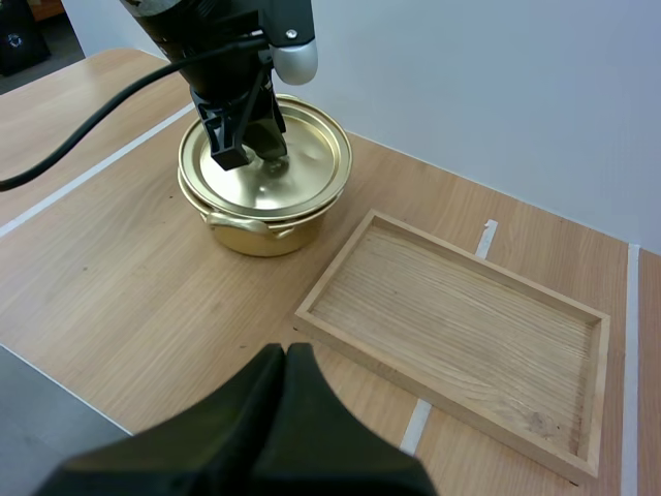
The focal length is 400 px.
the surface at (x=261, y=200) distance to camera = 367 mm.
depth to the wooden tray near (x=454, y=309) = 389 mm.
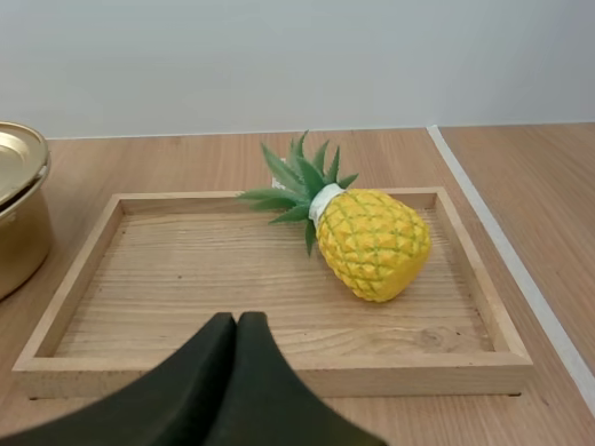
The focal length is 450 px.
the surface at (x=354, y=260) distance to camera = 245 mm.
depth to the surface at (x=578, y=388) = 235 mm.
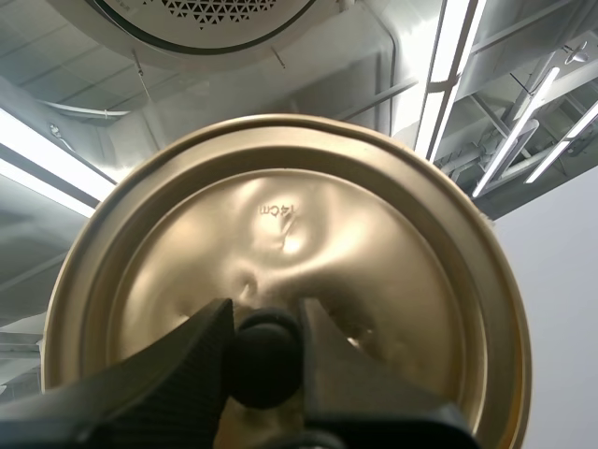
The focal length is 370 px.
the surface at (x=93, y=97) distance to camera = 1563 mm.
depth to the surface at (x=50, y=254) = 2125 mm.
